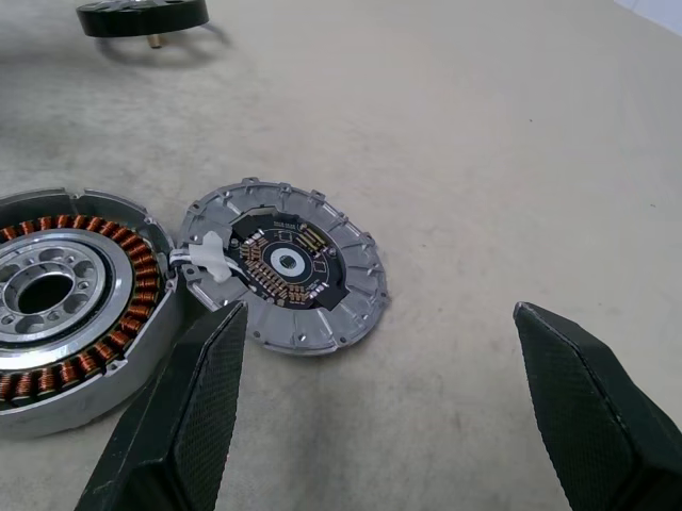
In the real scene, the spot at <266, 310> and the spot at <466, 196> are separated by 13.7 cm, point to point.
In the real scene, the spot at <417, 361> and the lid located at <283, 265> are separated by 6.2 cm, point to point.
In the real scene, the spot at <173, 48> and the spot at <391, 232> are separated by 21.1 cm, point to point.
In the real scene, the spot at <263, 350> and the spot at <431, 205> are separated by 11.8 cm, point to point.
